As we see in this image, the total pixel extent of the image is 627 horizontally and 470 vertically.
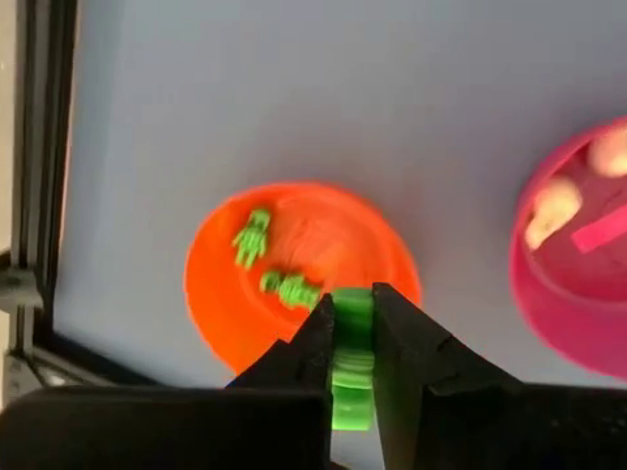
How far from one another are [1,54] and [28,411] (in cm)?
145.0

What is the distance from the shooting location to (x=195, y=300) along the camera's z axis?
217mm

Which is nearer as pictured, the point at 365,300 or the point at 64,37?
the point at 365,300

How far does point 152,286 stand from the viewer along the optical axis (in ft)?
0.90

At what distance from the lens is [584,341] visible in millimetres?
200

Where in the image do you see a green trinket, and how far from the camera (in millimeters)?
[353,363], 98 millimeters

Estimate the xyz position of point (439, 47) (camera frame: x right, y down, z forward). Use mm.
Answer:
(57, -84, 192)

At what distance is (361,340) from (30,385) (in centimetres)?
31.2

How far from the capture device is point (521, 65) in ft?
0.61

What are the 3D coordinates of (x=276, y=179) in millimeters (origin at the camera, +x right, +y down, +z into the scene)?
(-20, -30, 230)

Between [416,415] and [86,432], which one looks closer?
[86,432]

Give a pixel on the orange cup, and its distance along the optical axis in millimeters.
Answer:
(302, 277), 238 millimeters

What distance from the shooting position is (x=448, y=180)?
21.0cm

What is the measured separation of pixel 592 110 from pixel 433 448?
18.2cm

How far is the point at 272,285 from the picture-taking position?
0.781 feet

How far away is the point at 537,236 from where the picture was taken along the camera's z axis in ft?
0.63

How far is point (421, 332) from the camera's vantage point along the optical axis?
8.0 centimetres

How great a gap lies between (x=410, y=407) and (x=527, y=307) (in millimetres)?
151
